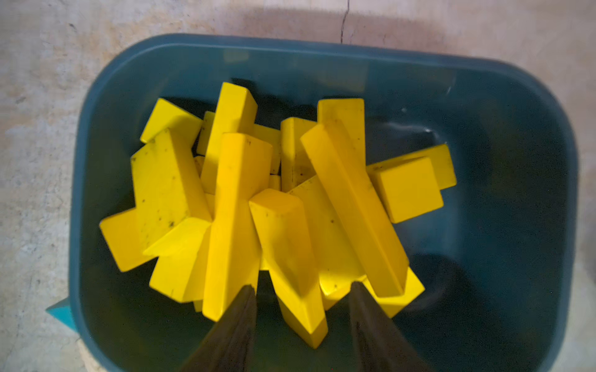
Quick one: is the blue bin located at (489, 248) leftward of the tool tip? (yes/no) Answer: no
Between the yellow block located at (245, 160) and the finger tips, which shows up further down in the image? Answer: the finger tips
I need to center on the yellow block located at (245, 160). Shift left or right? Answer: left
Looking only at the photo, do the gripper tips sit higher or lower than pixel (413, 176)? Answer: lower
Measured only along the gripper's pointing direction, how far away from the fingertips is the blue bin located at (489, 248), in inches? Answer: 1.7 inches
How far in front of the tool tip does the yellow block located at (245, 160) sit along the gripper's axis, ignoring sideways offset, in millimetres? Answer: 38 millimetres
